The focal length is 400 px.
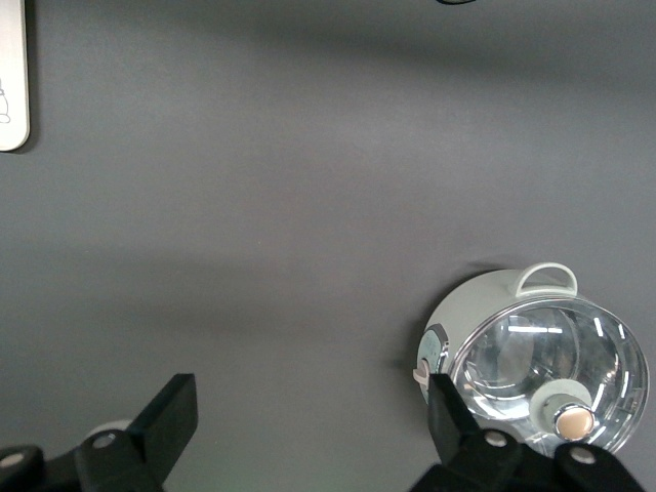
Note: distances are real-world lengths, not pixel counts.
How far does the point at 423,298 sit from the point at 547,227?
7.87 inches

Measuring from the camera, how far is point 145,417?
0.391 feet

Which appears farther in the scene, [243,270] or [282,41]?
[243,270]

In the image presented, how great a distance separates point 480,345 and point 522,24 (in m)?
0.43

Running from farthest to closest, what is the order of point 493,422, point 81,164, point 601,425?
point 493,422 → point 81,164 → point 601,425

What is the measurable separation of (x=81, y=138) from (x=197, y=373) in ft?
1.19

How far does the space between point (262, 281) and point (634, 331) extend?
0.56m

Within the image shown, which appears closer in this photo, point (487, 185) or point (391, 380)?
point (487, 185)

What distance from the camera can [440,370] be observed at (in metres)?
0.48

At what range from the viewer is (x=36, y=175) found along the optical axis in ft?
1.74

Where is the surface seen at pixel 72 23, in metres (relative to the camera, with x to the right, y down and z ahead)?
(-0.325, -0.282, 0.494)

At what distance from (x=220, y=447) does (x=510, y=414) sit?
17.17 inches

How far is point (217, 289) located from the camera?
1.851 feet

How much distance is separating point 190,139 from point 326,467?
0.53 m

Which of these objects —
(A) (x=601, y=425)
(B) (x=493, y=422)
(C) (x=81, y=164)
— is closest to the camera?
(A) (x=601, y=425)

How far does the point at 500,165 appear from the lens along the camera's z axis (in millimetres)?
536

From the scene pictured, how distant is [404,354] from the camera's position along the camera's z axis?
0.59 meters

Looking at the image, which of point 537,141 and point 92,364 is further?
point 92,364

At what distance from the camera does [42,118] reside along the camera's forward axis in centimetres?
51.5

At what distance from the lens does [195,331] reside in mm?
576

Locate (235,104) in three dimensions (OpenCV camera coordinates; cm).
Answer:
(-12.4, -18.7, 51.5)

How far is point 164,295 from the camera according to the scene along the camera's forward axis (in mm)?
565

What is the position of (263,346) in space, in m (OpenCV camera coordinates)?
(-0.098, 0.146, 0.583)
